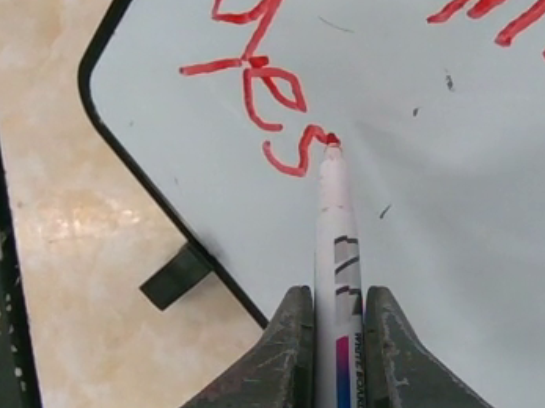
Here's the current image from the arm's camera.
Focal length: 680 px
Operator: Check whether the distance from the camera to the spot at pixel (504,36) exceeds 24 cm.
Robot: no
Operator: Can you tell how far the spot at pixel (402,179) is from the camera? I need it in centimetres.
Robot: Roughly 19.3 cm.
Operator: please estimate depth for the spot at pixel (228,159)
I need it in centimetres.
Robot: Around 23.4 cm.
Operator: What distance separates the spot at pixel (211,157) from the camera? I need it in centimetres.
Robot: About 23.9 cm from the camera.
